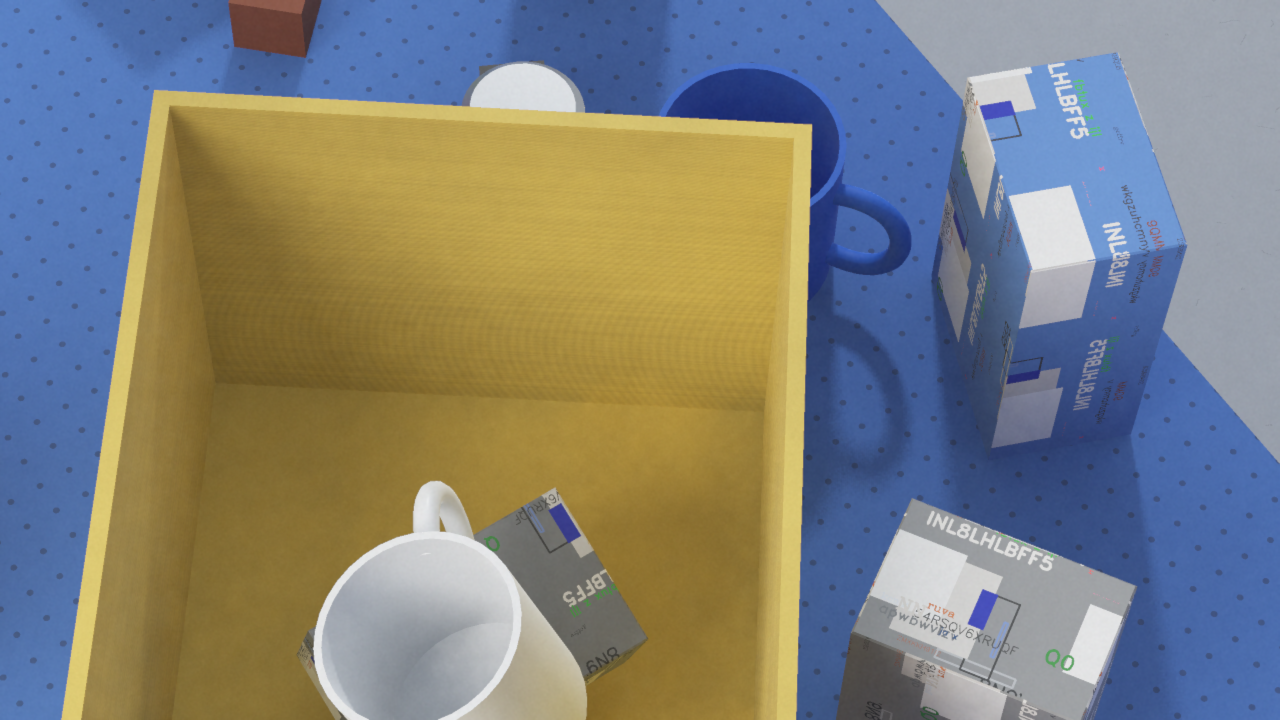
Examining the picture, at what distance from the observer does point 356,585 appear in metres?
1.292

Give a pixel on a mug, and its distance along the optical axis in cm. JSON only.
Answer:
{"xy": [441, 632], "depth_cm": 135.0}

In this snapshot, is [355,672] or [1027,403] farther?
[1027,403]

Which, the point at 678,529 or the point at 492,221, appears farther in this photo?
the point at 678,529

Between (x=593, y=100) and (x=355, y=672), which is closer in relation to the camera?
(x=355, y=672)

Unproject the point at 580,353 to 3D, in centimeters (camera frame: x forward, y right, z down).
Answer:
(149.3, -2.6, -0.3)

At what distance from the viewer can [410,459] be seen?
4.964 ft

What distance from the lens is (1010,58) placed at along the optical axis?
2595 mm

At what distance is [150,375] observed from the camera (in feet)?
4.369

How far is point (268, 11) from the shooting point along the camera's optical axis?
1.599 metres

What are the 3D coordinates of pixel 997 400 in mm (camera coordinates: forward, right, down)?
(1485, 156, 18)

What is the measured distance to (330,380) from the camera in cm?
152.4

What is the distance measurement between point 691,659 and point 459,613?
158mm

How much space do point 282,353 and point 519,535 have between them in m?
0.182

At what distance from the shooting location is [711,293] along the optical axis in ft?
4.742

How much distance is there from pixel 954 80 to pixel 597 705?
121.2cm

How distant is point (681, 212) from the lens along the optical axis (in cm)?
139.3

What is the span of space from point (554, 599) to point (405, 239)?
0.544ft
